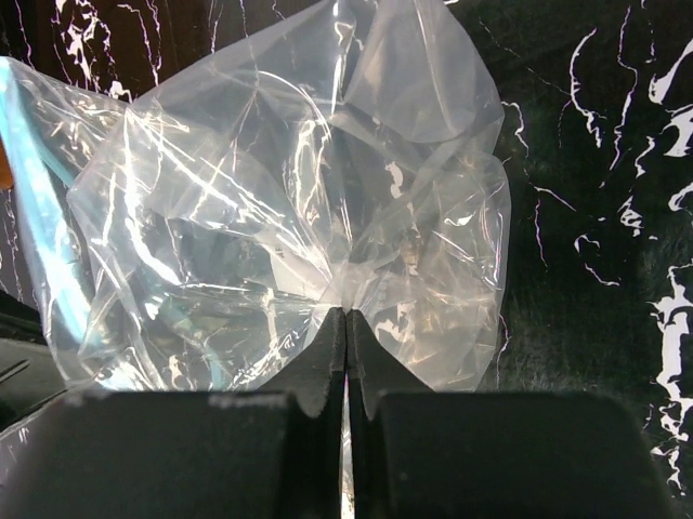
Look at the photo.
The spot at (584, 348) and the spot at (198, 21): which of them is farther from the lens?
the spot at (198, 21)
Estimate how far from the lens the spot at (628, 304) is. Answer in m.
about 0.158 m
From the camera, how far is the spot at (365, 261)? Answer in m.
about 0.203 m
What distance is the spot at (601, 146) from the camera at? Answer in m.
about 0.153 m
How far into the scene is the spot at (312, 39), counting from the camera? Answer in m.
about 0.204 m
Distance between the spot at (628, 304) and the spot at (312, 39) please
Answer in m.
about 0.181 m
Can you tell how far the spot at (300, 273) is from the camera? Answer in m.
about 0.200 m
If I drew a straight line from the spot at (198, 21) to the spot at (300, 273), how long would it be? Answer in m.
about 0.156 m
